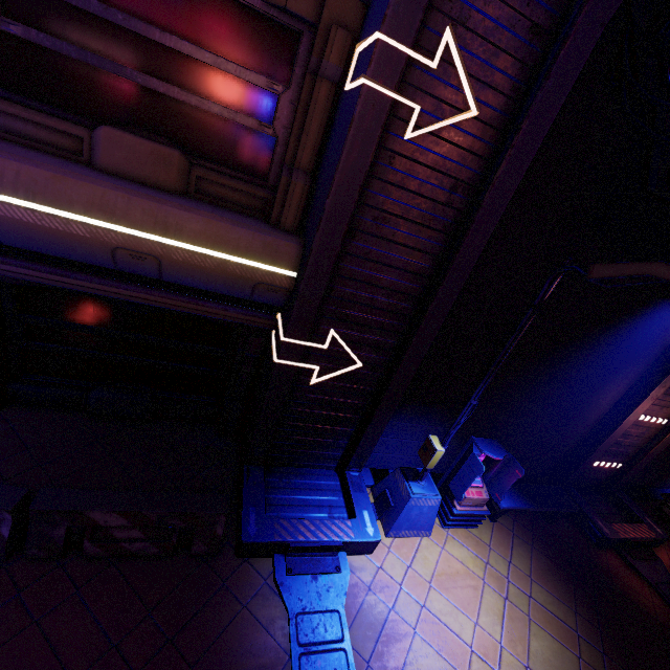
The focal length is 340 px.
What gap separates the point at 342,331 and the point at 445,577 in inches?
200

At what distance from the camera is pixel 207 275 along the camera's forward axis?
16.0ft

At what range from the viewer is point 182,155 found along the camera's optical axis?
4.86m

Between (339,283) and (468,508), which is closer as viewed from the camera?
(339,283)

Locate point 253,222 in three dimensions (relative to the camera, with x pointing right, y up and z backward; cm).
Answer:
(-124, 172, -511)

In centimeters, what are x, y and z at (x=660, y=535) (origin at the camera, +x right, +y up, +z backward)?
(859, -530, -885)

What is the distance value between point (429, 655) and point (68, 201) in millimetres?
8154

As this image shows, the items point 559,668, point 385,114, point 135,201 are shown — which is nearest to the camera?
point 385,114

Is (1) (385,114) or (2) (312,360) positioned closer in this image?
(1) (385,114)

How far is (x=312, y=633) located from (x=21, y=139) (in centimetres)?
791

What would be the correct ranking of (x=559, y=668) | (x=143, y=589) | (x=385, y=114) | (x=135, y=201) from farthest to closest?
(x=559, y=668) → (x=143, y=589) → (x=135, y=201) → (x=385, y=114)

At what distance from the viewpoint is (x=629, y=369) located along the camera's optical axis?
7910 mm

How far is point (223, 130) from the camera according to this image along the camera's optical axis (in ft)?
16.5

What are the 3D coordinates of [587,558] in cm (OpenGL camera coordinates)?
(597, -527, -791)

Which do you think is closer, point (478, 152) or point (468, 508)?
point (478, 152)

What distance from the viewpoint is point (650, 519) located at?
30.5 ft

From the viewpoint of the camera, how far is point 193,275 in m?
4.87

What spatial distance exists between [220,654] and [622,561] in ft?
31.0

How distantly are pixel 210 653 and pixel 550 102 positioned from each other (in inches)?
325

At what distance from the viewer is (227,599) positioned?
4895 mm

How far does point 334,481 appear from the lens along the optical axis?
7.11m

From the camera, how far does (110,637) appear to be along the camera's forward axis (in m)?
4.16

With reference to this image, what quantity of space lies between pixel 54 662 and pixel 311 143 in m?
7.27
